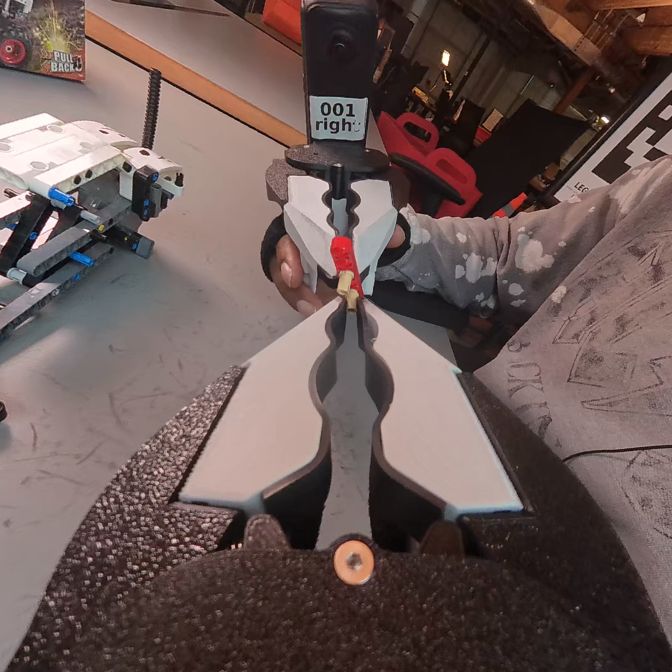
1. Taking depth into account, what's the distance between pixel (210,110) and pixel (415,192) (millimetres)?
594 mm
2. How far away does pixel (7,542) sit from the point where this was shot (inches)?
Approximately 5.5 in.
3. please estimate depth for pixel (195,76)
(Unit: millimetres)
573 mm, roughly.
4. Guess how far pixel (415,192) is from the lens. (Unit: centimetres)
About 99.0 cm from the camera.
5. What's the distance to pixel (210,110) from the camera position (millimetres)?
588 mm or so.
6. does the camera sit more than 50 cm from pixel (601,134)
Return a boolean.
true
